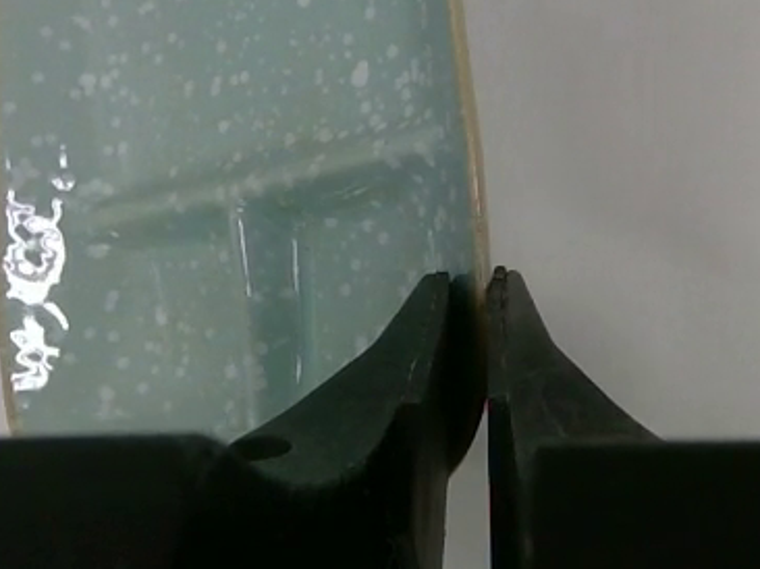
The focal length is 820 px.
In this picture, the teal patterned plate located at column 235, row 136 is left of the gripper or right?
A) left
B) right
A)
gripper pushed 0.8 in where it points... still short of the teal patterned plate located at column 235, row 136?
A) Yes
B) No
A)
